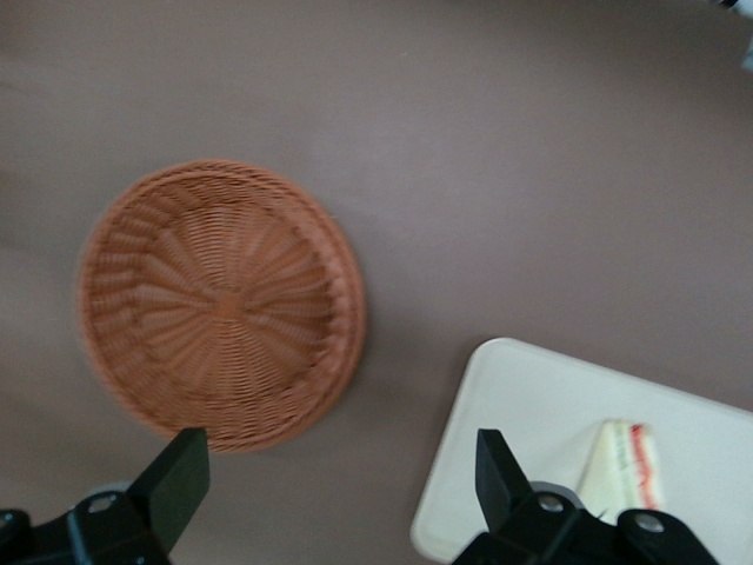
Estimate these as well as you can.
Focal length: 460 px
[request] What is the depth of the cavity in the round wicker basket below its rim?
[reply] About 48 mm.
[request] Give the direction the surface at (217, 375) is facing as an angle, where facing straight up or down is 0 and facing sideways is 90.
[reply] About 1 deg.
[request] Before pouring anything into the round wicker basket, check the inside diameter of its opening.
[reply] About 274 mm.
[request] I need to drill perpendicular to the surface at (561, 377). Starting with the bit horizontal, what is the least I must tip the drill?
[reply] About 89 deg.
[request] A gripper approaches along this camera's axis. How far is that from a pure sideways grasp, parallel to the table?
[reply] About 84 deg.
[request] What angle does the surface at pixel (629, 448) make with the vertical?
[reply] About 70 deg.
